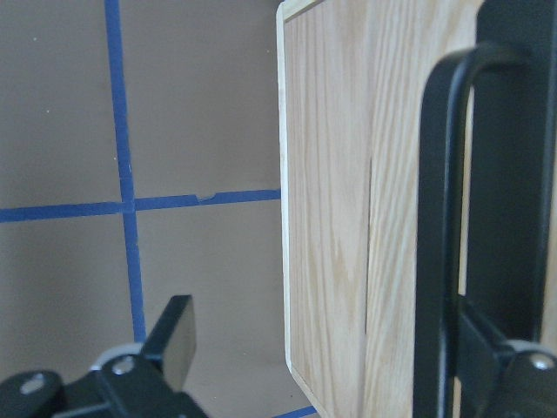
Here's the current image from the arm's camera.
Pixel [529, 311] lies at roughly 0.129 meters from the camera.
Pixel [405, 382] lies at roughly 0.223 meters from the camera.
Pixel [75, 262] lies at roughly 0.311 meters from the camera.
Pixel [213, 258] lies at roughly 0.351 meters from the camera.
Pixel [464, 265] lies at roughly 0.148 meters from the camera.
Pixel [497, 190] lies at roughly 0.134 meters from the camera.
